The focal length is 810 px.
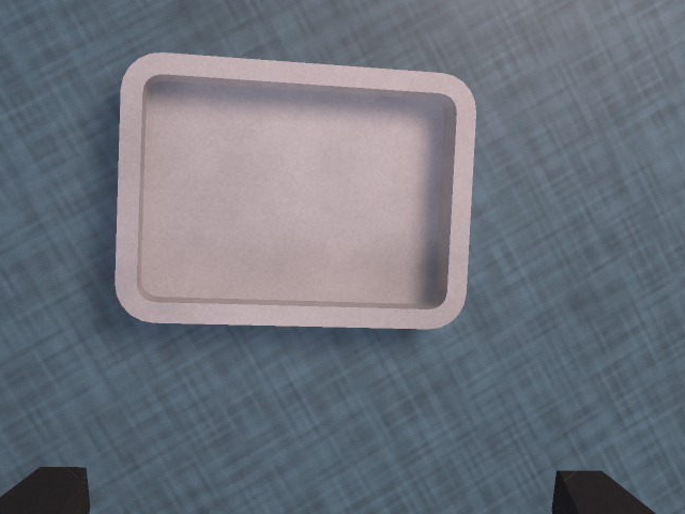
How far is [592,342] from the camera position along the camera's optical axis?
0.849 feet

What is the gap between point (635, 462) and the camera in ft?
0.866

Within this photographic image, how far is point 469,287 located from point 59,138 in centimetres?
12.8

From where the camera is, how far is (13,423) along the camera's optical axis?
23.3cm

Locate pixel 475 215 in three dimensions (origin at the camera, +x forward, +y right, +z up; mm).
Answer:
(250, 41, 13)

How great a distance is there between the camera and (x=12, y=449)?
0.765 feet

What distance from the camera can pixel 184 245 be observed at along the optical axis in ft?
0.768

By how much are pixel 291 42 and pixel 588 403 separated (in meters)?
0.145

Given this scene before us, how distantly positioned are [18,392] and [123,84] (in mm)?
93

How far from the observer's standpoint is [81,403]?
235 millimetres

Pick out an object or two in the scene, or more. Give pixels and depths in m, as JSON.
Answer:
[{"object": "tray", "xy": [292, 194], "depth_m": 0.238}]

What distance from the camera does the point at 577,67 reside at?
0.252 metres

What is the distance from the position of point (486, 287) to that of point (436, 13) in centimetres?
8.4

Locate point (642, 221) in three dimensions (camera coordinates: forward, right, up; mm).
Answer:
(259, 95, 11)

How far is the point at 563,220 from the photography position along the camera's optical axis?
25.5cm
